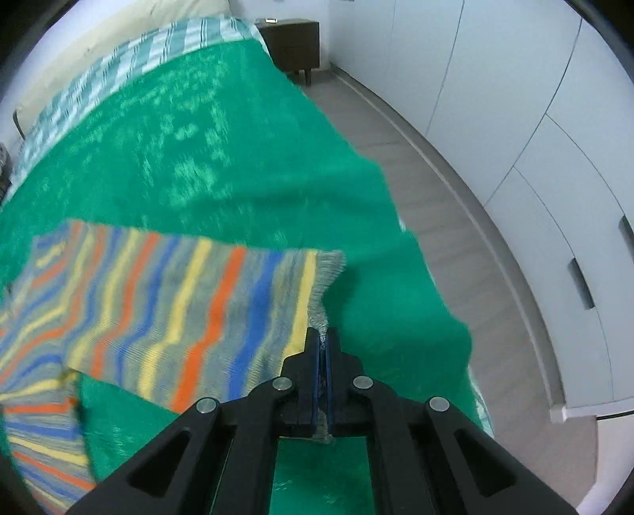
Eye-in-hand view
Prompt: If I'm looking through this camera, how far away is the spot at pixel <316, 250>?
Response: 6.8 inches.

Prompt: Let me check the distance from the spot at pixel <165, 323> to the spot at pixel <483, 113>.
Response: 35.6 inches.

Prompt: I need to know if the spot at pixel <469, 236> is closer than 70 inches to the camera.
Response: Yes.

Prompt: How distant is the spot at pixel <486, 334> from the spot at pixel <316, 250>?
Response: 29.3 inches.

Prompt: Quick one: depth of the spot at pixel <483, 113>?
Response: 20.5 inches.

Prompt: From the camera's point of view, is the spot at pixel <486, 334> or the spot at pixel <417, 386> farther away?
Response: The spot at pixel <486, 334>.

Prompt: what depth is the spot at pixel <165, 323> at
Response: 5.5 inches.

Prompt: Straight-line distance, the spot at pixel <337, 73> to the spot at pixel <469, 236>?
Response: 52.6 inches.

